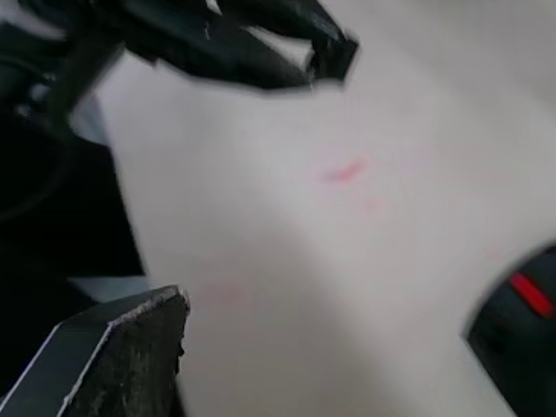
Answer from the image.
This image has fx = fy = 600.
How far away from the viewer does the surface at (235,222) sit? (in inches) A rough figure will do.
Roughly 13 inches.
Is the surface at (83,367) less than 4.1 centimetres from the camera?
no
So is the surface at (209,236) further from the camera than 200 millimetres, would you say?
yes
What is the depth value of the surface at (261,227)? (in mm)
310 millimetres.
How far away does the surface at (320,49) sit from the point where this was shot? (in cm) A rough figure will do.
I'd say 17 centimetres.
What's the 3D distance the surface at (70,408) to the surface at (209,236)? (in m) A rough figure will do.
0.27 metres or so.
